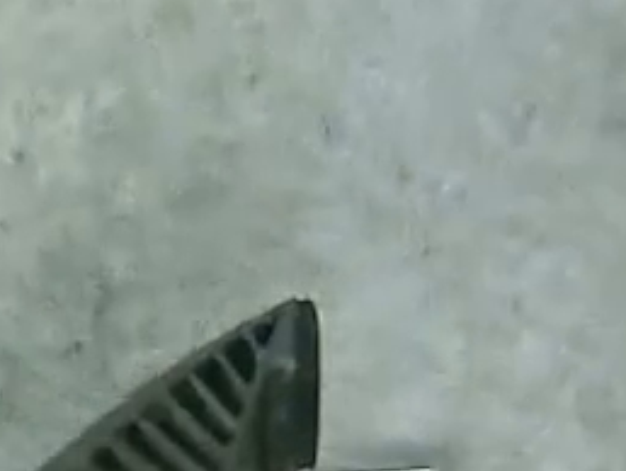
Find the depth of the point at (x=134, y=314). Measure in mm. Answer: 339 mm
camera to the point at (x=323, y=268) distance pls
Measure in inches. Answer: 12.9 in
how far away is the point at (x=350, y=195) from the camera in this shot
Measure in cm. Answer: 32.9 cm
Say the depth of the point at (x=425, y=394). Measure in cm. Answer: 31.5 cm
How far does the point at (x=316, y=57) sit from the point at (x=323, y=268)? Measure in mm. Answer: 66 mm
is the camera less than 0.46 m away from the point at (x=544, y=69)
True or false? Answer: True
